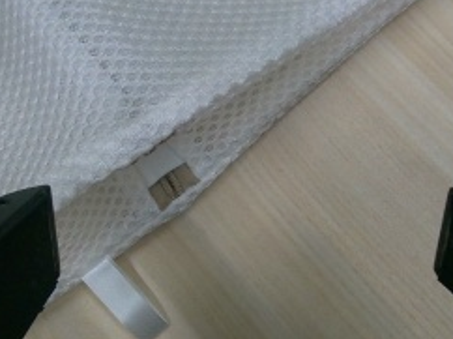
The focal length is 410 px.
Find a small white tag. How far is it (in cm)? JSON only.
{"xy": [116, 291], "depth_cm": 13.3}
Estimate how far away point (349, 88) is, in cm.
14.4
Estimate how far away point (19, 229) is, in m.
0.071
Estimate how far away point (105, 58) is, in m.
0.130
